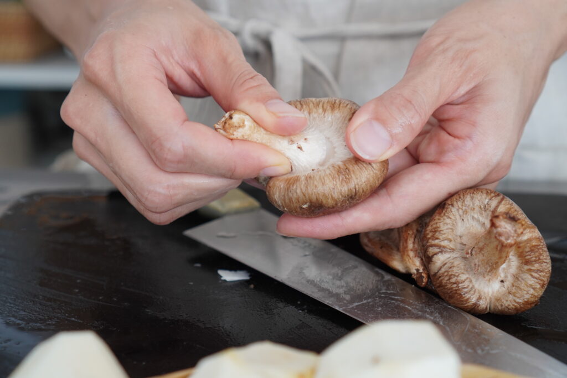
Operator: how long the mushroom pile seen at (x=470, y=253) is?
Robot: around 0.090 meters
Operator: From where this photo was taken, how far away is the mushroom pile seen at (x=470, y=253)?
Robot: Estimated at 0.399 meters.
